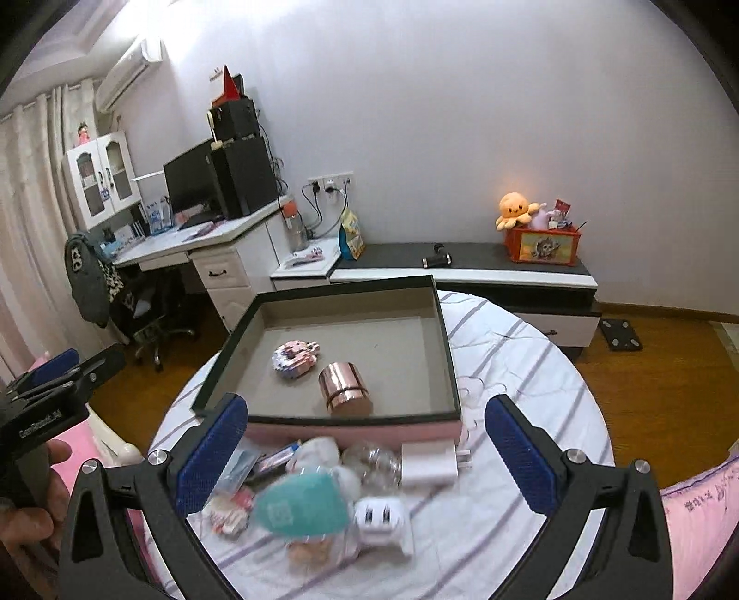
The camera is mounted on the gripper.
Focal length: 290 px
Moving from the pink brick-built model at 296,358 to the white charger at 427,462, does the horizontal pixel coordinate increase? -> yes
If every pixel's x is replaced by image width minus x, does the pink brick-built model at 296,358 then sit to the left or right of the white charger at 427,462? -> right
